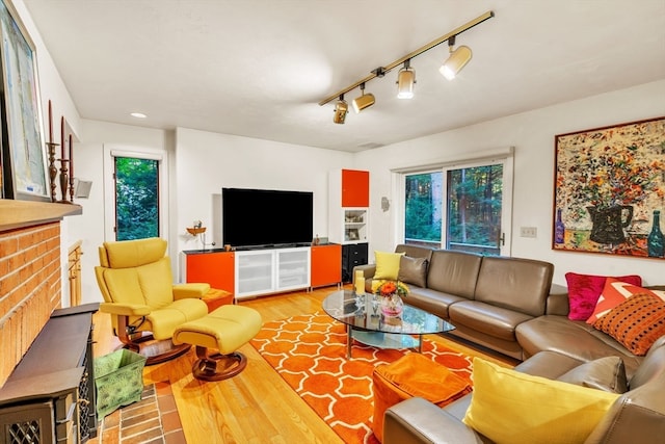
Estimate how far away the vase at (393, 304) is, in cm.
266.8
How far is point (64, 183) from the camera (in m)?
1.84
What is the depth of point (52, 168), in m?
1.67
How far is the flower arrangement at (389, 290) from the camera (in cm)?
267.6
